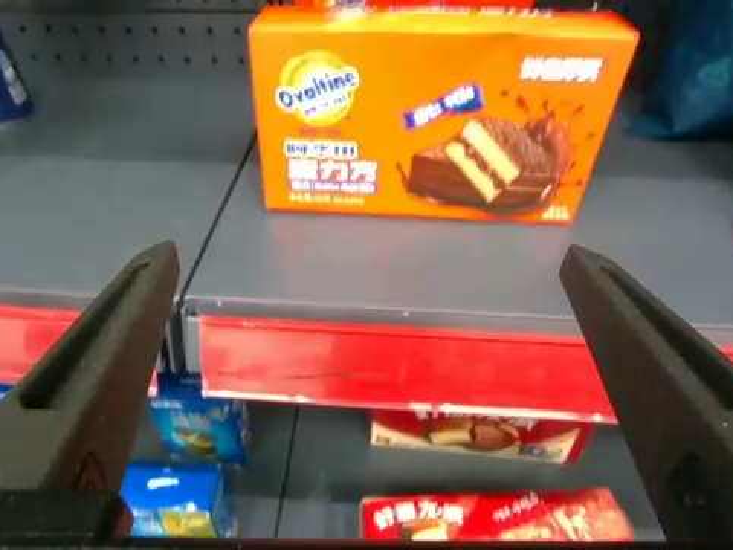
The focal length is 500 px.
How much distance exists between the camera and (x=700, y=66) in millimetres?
350

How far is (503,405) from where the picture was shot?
251 millimetres

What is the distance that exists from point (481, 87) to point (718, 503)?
224 millimetres

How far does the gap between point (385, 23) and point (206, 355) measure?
0.185 metres

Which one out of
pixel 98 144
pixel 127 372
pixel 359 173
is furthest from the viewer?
pixel 98 144

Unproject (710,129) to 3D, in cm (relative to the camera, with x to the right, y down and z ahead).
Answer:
(24.3, -10.3, 36.5)

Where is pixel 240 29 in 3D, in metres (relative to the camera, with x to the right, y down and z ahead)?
(-0.115, -0.223, 0.444)

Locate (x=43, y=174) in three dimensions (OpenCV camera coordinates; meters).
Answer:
(-0.224, -0.069, 0.330)

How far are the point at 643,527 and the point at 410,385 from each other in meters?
0.499

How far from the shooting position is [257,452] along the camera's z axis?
0.626 meters

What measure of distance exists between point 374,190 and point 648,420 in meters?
0.223

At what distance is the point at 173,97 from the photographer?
17.21 inches

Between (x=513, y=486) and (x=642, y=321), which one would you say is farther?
(x=513, y=486)

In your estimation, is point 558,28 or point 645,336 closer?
point 645,336

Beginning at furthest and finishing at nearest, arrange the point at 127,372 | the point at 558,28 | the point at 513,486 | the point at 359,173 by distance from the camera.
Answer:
1. the point at 513,486
2. the point at 359,173
3. the point at 558,28
4. the point at 127,372

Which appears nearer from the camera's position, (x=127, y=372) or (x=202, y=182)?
(x=127, y=372)

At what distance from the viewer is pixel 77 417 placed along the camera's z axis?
0.237ft

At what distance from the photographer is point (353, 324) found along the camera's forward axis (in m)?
0.242

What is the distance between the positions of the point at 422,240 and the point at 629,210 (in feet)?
0.446

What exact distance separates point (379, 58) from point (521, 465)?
54.9 cm

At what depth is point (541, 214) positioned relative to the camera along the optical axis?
0.302 metres

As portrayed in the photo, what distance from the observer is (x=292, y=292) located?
0.249m

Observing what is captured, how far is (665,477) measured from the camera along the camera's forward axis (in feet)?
0.286
